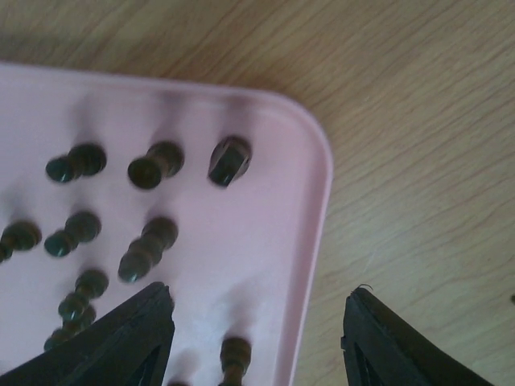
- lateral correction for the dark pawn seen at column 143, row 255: left
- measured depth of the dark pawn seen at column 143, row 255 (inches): 5.0
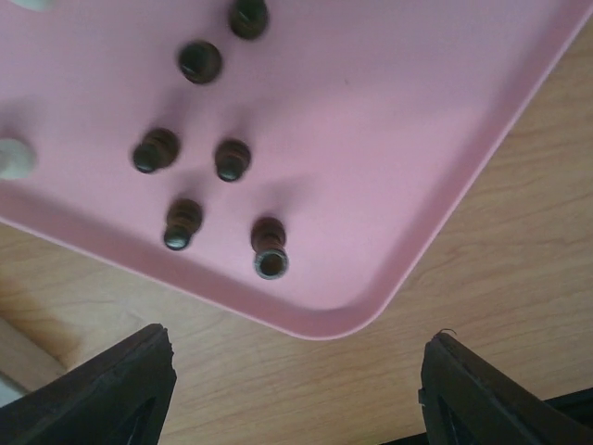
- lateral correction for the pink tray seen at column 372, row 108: right
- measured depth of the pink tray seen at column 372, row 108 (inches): 6.1
